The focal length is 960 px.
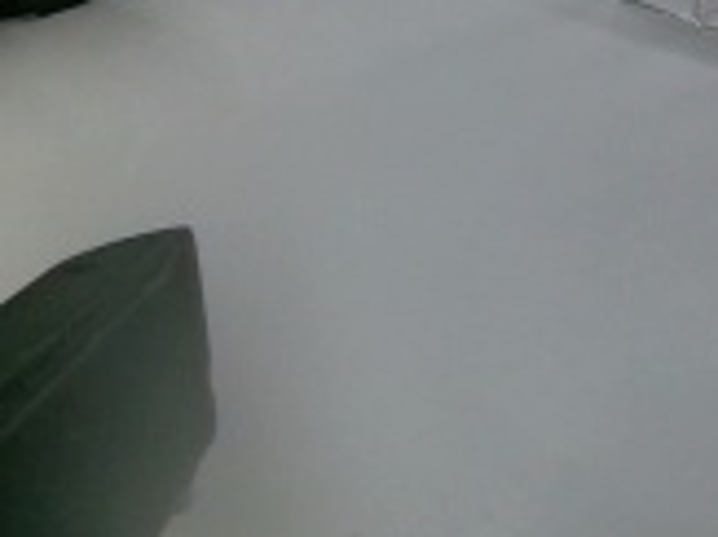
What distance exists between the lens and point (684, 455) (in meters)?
0.198

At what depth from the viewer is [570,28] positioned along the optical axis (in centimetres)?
35.3

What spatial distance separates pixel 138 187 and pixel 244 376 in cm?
9.8

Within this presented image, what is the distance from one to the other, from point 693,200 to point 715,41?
100mm

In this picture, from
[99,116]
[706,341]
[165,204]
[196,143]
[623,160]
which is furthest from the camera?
[99,116]

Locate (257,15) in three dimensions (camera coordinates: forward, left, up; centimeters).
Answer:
(40.7, 4.0, 10.5)

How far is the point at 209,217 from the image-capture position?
0.982 ft

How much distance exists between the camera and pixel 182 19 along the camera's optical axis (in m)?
0.412

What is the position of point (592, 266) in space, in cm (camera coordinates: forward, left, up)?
(25.0, -6.2, 0.0)

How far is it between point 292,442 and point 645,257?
0.100 metres

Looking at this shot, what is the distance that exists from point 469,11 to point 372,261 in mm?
156

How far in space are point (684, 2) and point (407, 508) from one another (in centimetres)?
22.7

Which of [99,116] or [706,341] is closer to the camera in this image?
[706,341]

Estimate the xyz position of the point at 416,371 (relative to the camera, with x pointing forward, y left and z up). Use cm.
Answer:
(23.4, -1.5, -2.5)

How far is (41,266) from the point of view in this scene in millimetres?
295

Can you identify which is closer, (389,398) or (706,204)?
(389,398)

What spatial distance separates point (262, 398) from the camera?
0.238 m

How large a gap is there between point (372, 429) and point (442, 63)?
16.9 cm

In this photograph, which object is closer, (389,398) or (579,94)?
(389,398)

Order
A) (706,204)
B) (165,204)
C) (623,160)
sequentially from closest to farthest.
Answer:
(706,204), (623,160), (165,204)

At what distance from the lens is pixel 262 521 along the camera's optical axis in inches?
8.31

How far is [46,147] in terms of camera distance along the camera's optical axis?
348 mm

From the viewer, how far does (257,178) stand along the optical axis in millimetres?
311
